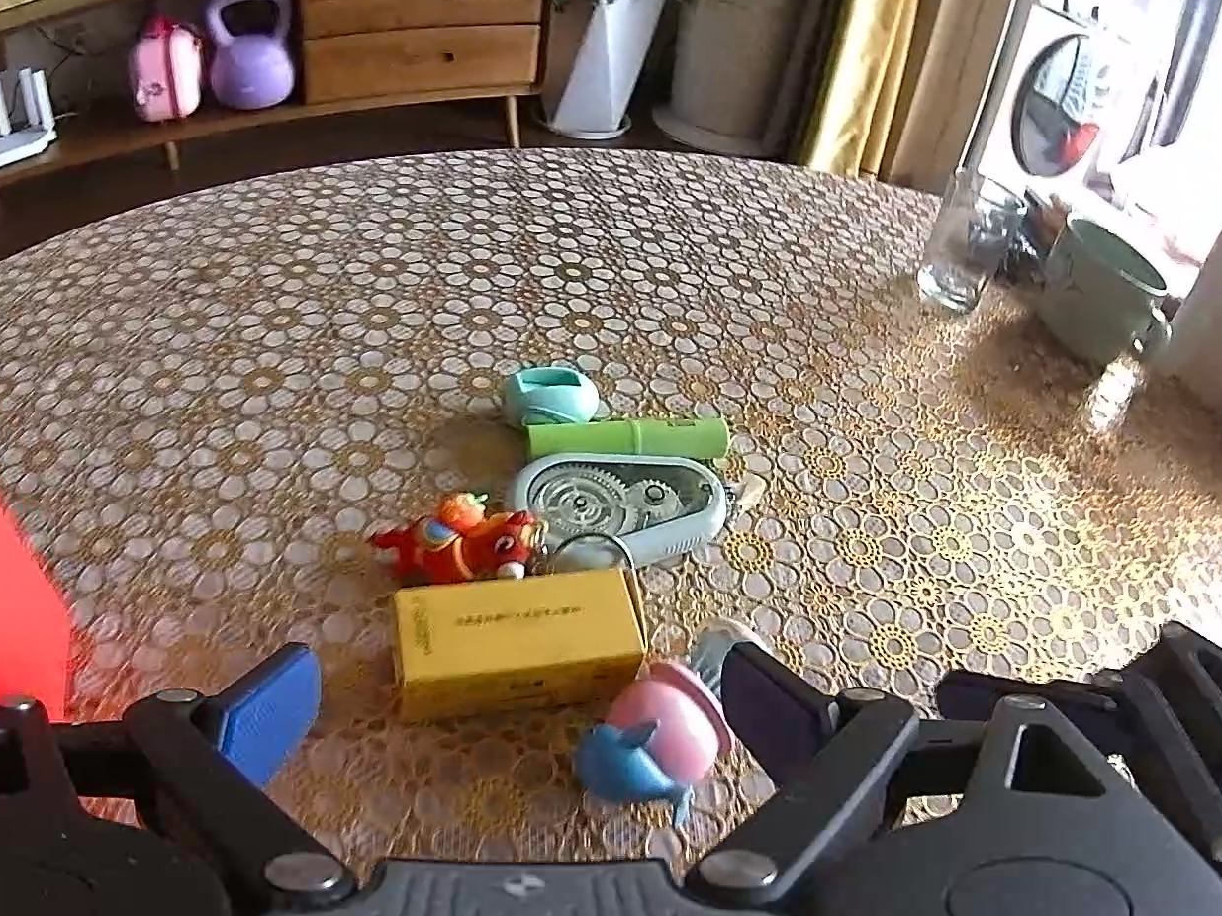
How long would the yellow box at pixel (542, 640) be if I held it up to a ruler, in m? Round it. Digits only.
0.07
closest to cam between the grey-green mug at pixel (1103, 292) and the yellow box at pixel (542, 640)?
yellow box
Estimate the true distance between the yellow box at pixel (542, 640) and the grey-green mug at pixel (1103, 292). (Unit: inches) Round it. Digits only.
16
